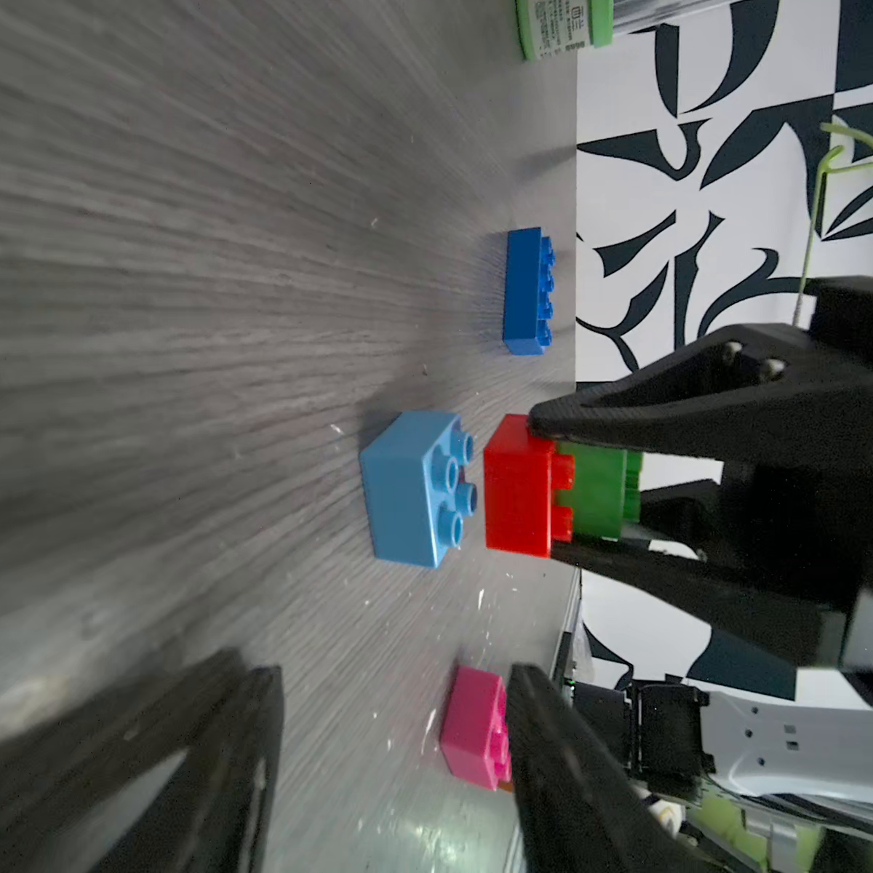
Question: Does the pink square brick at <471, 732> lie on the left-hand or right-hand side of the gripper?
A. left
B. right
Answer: B

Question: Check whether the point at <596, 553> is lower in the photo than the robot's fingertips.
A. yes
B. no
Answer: B

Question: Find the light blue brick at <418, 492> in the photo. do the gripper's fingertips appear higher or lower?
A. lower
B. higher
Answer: A

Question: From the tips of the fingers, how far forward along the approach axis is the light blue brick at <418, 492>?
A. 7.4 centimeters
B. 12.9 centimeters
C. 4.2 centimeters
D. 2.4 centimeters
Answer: C

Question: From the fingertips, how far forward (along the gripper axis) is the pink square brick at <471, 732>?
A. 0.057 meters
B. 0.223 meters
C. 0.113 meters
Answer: A

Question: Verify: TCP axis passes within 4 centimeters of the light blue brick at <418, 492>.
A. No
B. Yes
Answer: B

